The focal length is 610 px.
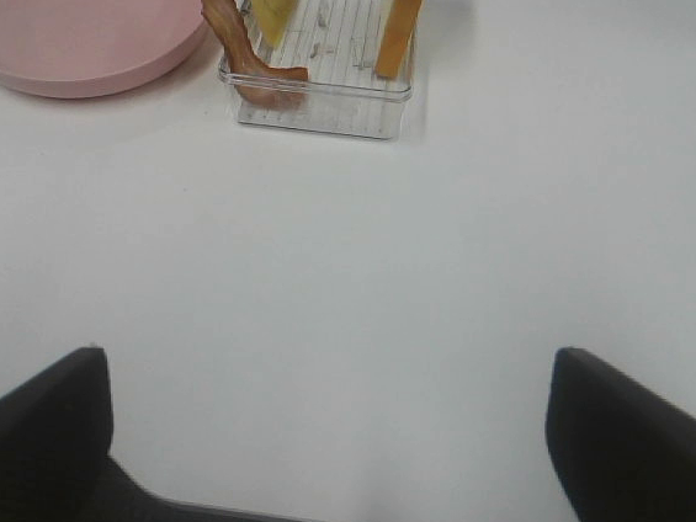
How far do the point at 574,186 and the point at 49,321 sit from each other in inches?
13.47

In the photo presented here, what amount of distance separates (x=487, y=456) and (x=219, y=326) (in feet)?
0.523

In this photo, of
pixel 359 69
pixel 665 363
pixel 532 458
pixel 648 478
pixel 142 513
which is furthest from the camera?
pixel 359 69

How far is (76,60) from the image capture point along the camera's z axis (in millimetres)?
463

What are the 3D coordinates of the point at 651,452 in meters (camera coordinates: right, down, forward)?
(0.043, 0.027, 0.091)

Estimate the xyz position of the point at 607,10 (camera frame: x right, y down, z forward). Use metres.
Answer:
(0.224, -0.217, 0.534)

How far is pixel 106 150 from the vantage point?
1.381 ft

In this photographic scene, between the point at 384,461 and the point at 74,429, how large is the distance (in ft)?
0.776

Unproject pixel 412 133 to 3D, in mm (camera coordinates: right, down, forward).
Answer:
(46, -93, 444)

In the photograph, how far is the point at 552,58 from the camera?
0.497 metres

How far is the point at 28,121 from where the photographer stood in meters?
0.432

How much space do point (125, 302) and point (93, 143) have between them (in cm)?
13.4

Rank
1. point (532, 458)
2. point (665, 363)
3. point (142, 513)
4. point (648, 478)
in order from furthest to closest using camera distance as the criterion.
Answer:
point (665, 363) > point (532, 458) > point (142, 513) > point (648, 478)

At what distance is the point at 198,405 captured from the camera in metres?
0.328

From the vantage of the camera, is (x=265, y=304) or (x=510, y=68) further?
(x=510, y=68)

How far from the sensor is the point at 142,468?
310mm

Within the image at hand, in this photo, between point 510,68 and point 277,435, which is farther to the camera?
point 510,68

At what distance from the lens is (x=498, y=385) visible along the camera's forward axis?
343 mm

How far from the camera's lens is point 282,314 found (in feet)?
1.179

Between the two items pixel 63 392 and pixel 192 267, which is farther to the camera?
pixel 192 267

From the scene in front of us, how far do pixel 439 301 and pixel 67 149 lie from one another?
27.2cm

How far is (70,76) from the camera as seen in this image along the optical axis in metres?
0.453

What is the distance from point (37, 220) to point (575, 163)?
362 millimetres
